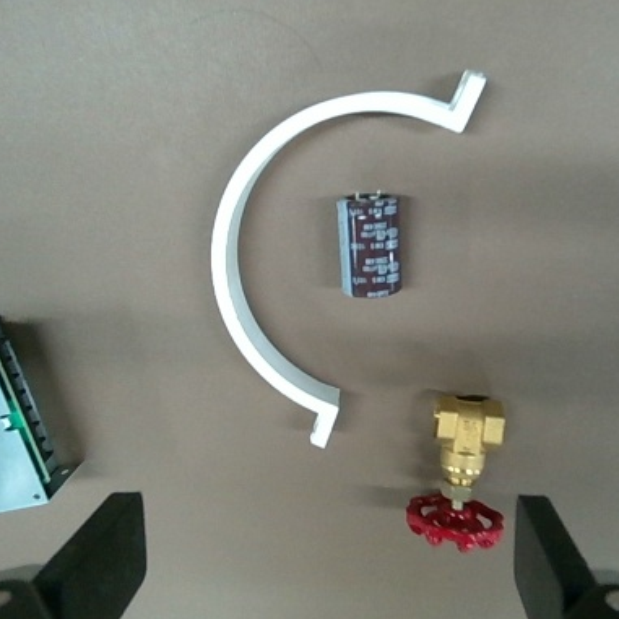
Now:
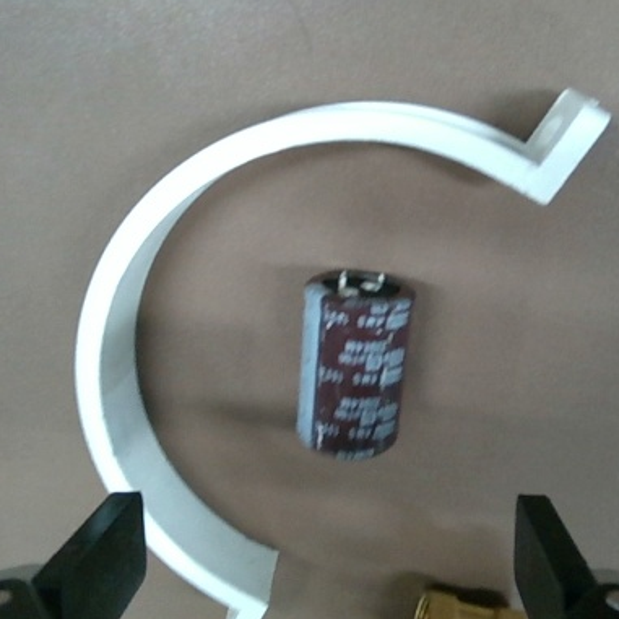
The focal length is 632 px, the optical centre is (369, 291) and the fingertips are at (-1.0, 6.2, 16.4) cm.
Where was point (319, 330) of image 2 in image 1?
[347, 222]
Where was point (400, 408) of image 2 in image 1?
[401, 265]
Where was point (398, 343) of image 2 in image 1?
[394, 224]
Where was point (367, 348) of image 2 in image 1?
[376, 227]
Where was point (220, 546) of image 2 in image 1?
[303, 378]
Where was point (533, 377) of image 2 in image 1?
[480, 243]
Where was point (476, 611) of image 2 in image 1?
[469, 403]
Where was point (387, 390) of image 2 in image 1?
[391, 253]
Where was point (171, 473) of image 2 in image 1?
[268, 340]
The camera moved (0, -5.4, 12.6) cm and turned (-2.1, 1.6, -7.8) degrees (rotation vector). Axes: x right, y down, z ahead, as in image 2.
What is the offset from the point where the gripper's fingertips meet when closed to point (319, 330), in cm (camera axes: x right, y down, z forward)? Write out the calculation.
In image 1: (347, 222)
Lens distortion: small
Without the rotation = (347, 222) rotated by (2.1, -1.6, 7.8) degrees = (340, 195)
Shift in y = 195 − 330 = -135 px
Pixels from centre = 195 − 291 = -96 px
Depth = (focal length × move down − pixels from centre × move ahead) ÷ shift = (632 × (-5.4) − (-96) × 12.6) ÷ (-135) = (-3412.8 − (-1209.6)) ÷ (-135) = -2203.2 ÷ (-135) = 16.3 cm
Right of the camera = (x − centre x) × depth ÷ focal length = (319 − 369) × 16.3 ÷ 632 = -1.3 cm
Down from the camera = (y − centre y) × depth ÷ focal length = (330 − 291) × 16.3 ÷ 632 = 1.0 cm
From the fingertips = (right, down, depth) − fingertips = (-1.3, 1.0, 16.3) − (-1.0, 6.2, 16.4) = (-0.3, -5.2, -0.1) cm
Is that point where the fingertips would close? no
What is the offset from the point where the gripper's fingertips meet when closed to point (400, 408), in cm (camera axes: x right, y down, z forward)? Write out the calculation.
In image 1: (401, 265)
Lens distortion: small
Without the rotation = (401, 265) rotated by (2.1, -1.6, 7.8) degrees = (388, 245)
Shift in y = 245 − 408 = -163 px
Pixels from centre = 245 − 291 = -46 px
Depth = (focal length × move down − pixels from centre × move ahead) ÷ shift = (632 × (-5.4) − (-46) × 12.6) ÷ (-163) = (-3412.8 − (-579.6)) ÷ (-163) = -2833.2 ÷ (-163) = 17.4 cm
Right of the camera = (x − centre x) × depth ÷ focal length = (400 − 369) × 17.4 ÷ 632 = 0.9 cm
Down from the camera = (y − centre y) × depth ÷ focal length = (408 − 291) × 17.4 ÷ 632 = 3.2 cm
From the fingertips = (right, down, depth) − fingertips = (0.9, 3.2, 17.4) − (-1.0, 6.2, 16.4) = (1.9, -3.0, 1.0) cm
Is that point where the fingertips would close? no
